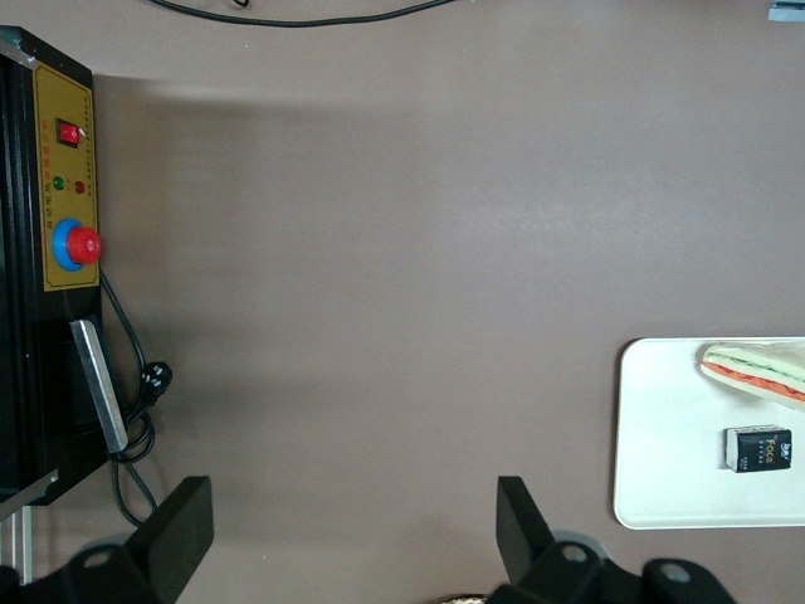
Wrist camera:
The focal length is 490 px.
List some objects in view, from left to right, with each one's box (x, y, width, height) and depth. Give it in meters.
- black control box: [0, 26, 107, 479], 0.466 m
- white tray: [614, 337, 191, 193], 0.623 m
- sandwich: [701, 342, 104, 69], 0.517 m
- small black box: [726, 425, 66, 48], 0.590 m

